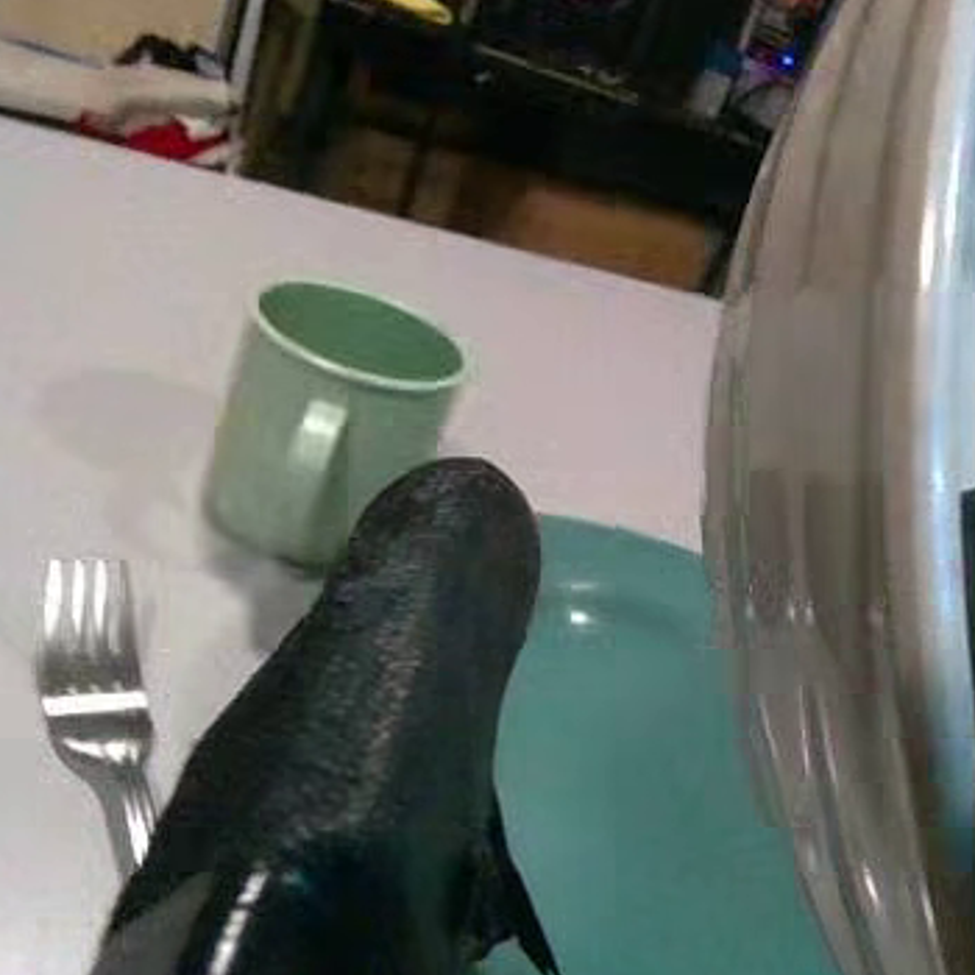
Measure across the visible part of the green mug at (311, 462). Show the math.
Physical span ≈ 10.4 cm
Endpoints: (276, 555), (376, 298)
Span in the image = √((376 − 276)² + (555 − 298)²) = 276 px
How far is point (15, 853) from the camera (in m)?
0.258
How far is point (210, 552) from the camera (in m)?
0.386
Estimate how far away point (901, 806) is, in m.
0.076
